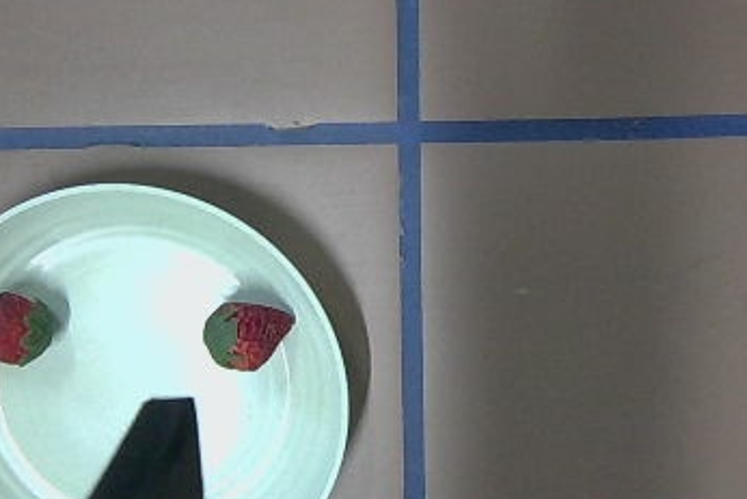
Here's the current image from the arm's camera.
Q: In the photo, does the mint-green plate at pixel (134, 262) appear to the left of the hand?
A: yes
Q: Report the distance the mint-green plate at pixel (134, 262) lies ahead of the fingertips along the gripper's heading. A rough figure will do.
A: 11 in
